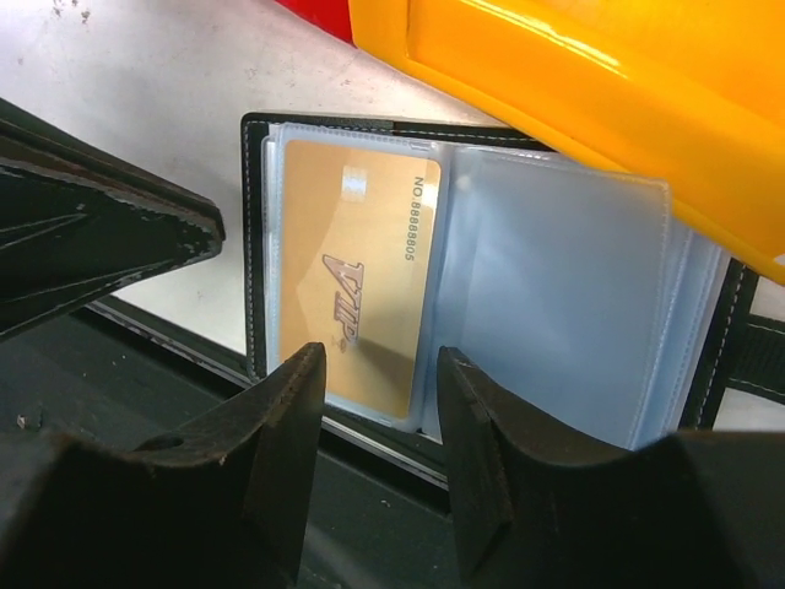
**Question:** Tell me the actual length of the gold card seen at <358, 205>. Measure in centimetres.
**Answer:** 8.6 cm

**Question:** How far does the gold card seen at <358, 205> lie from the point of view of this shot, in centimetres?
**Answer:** 15.3 cm

